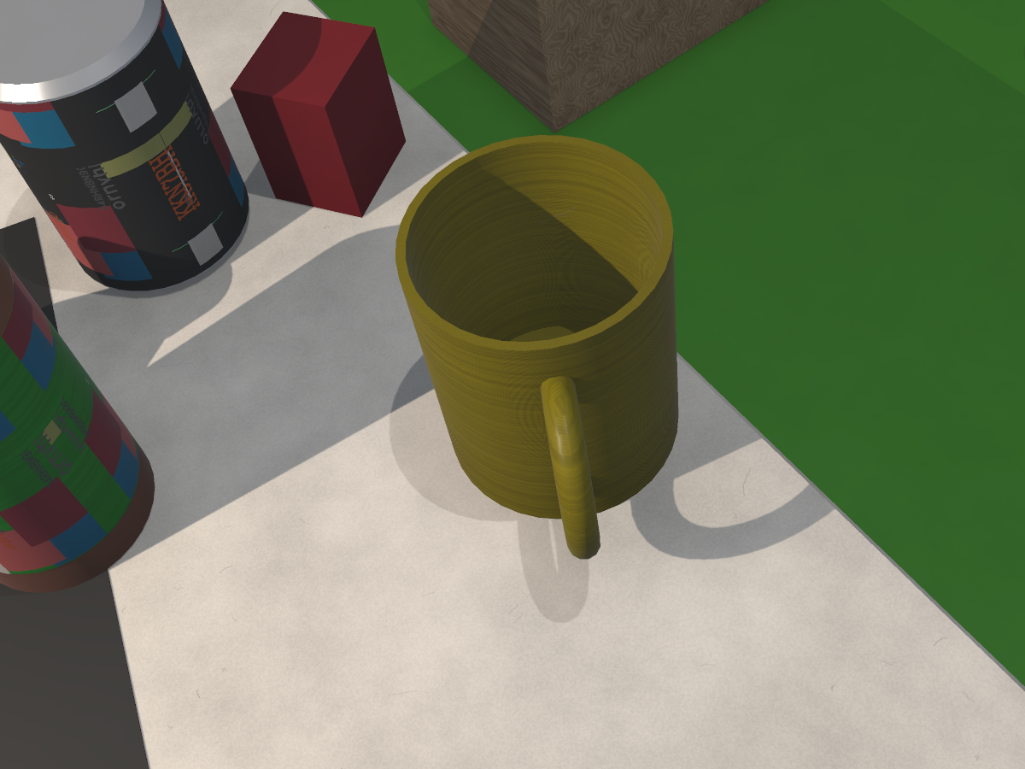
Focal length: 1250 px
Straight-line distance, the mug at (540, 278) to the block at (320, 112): 105 millimeters.
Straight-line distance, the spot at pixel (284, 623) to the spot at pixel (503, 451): 95 millimeters.
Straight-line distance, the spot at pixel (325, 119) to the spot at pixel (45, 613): 201 millimeters.
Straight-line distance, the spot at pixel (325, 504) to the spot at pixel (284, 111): 149 millimeters.
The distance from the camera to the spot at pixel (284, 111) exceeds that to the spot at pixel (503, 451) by 78 millimeters.
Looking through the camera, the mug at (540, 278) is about 436 millimeters away.
